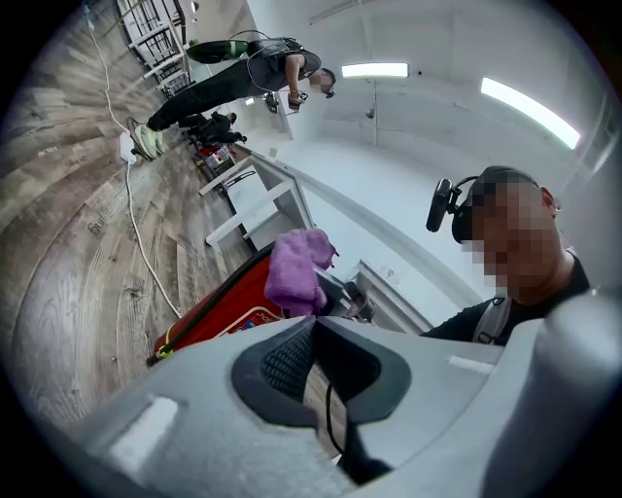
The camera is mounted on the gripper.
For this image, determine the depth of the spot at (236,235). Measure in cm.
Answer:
174 cm.
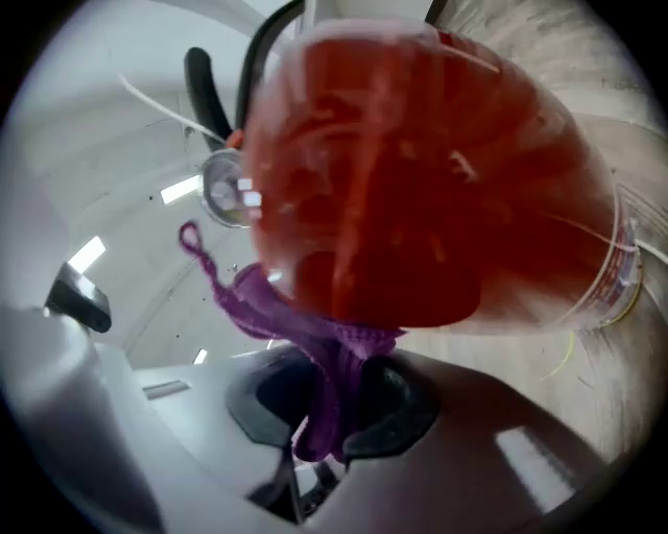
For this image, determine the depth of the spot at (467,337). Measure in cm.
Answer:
36 cm.
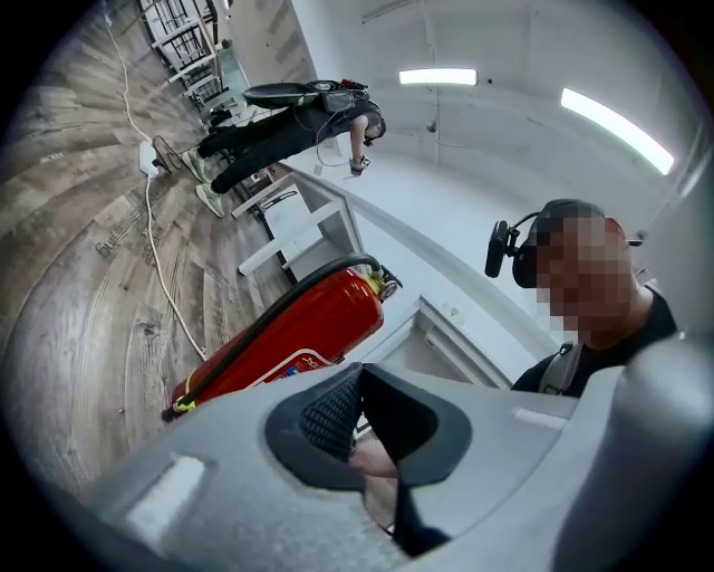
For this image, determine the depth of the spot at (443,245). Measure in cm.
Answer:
155 cm.
